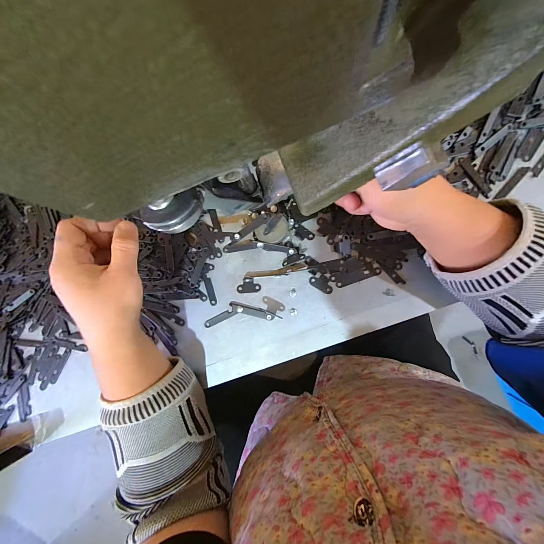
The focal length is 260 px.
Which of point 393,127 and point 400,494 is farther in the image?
point 400,494

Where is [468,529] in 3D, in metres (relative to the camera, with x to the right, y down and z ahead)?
(0.115, 0.150, 0.150)

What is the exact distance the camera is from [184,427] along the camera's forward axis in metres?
0.267

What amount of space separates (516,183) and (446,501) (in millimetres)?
313

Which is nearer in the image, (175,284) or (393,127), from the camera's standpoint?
(393,127)

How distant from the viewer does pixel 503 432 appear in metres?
0.183

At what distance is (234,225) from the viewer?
1.044ft

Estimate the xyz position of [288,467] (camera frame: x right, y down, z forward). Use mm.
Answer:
(15, 181, 237)

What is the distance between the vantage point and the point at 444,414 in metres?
0.228

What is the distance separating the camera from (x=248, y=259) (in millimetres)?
313

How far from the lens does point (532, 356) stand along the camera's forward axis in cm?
23.0

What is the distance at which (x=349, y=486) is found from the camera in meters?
0.203

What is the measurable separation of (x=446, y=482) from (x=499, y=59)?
8.97 inches

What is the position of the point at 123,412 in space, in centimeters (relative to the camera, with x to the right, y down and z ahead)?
(-13.9, 13.1, 24.0)

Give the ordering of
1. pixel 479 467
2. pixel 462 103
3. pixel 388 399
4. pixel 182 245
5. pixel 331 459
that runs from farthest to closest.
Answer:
pixel 182 245 > pixel 388 399 > pixel 331 459 > pixel 479 467 > pixel 462 103

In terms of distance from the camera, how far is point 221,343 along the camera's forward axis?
313 mm

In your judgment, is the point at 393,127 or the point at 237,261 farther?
the point at 237,261

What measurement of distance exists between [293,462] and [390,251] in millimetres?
236

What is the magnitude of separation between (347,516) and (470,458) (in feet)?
0.313

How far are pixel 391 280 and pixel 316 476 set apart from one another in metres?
0.204

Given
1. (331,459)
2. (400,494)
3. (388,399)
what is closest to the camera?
(400,494)

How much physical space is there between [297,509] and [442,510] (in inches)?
3.87

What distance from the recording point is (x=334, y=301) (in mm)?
299
